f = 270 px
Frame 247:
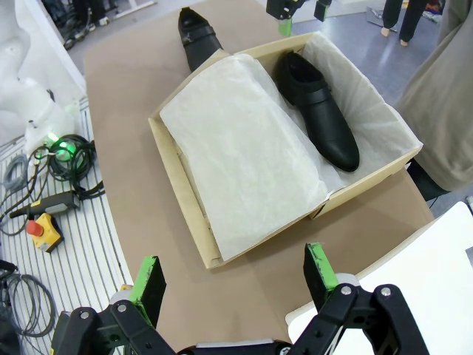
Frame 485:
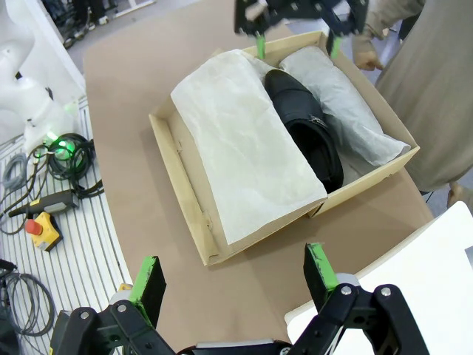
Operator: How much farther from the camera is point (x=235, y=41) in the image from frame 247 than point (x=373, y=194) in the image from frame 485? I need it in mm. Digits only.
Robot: 188
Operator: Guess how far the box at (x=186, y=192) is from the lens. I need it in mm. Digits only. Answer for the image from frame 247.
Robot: 484
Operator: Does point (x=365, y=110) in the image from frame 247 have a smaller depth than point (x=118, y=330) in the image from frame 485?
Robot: No
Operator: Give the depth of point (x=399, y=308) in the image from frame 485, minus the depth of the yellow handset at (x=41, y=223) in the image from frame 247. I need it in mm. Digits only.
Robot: -502
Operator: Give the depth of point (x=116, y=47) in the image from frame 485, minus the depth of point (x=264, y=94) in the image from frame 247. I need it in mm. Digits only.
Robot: 262
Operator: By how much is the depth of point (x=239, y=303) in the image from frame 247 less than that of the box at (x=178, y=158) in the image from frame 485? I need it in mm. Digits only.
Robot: 103
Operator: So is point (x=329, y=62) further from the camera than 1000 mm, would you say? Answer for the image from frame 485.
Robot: No
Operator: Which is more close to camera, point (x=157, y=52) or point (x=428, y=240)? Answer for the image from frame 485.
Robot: point (x=428, y=240)
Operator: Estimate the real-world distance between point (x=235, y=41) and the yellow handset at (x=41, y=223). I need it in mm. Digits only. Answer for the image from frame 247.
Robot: 732
